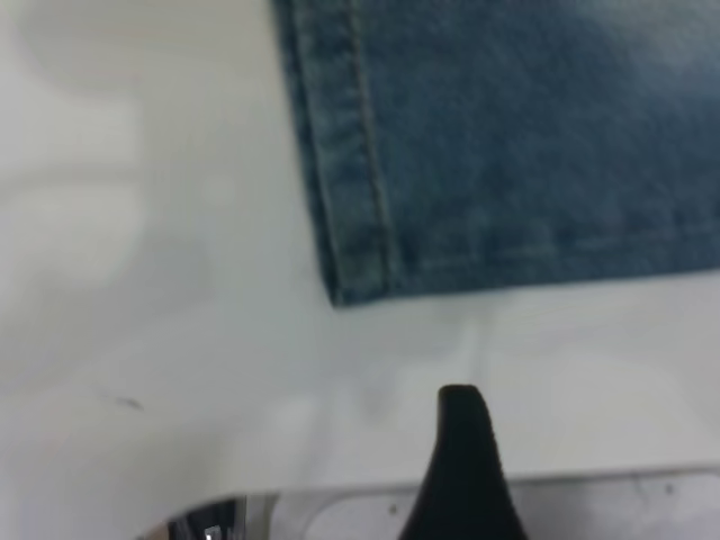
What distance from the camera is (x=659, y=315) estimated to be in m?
0.23

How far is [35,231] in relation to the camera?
189mm

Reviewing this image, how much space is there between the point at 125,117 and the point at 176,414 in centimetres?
8.7

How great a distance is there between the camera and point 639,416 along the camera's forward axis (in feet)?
0.74

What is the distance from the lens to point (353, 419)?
21.7 centimetres

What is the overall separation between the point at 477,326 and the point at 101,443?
120mm

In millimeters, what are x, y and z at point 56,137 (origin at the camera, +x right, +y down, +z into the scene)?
(-84, -38, 187)

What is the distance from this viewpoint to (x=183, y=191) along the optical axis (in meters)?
0.19

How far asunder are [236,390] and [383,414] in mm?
46

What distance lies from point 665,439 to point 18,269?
0.20 m

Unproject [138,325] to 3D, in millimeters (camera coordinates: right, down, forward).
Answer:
(-66, 14, 200)

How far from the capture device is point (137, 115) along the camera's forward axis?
18.8 cm

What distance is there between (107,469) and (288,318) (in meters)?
0.07

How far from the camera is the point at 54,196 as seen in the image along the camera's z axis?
7.43 inches

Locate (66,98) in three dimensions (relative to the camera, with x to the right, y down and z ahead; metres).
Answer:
(-0.081, -0.048, 0.186)

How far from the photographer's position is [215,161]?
19.1cm

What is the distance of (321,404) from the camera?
0.21m
